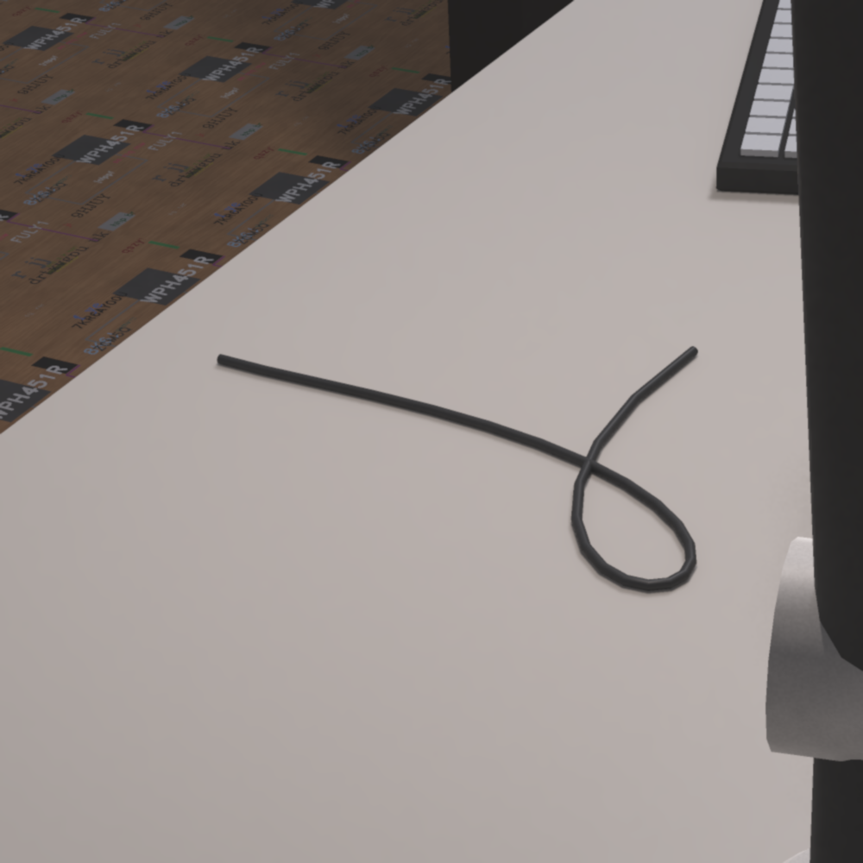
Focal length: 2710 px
Tell me which of pixel x=853, y=463 and pixel x=730, y=183 is more distant from the lens.
[A] pixel x=730, y=183
[B] pixel x=853, y=463
[A] pixel x=730, y=183
When you look at this photo, can you tell me which of the two, pixel x=157, y=37 or pixel x=721, y=833, is positioned farther away from the camera that took it?
[A] pixel x=721, y=833
[B] pixel x=157, y=37
[B] pixel x=157, y=37
Say which is nearer to the lens: pixel x=731, y=140 or pixel x=827, y=593.
[A] pixel x=827, y=593
[B] pixel x=731, y=140
[A] pixel x=827, y=593
What's the camera depth reading for pixel x=402, y=153?
[A] 49.0 cm
[B] 194.2 cm
[C] 122.7 cm
[D] 77.6 cm
[C] 122.7 cm
Now find how far pixel x=402, y=153 is from pixel x=721, y=833.
[A] 50.9 cm
[B] 108.0 cm
[A] 50.9 cm
